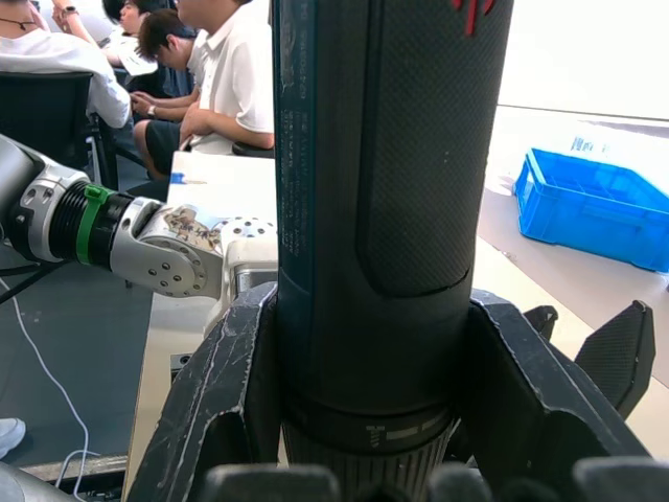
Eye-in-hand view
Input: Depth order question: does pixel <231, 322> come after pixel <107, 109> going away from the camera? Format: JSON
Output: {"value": false}
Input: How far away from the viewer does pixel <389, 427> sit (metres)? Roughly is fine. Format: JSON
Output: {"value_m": 0.07}
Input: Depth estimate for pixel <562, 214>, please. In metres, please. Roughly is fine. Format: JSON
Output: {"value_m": 0.53}
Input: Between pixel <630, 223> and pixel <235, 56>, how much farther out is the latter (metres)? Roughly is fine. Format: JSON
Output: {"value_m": 0.58}
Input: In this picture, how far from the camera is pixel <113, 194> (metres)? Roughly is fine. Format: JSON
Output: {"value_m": 0.29}
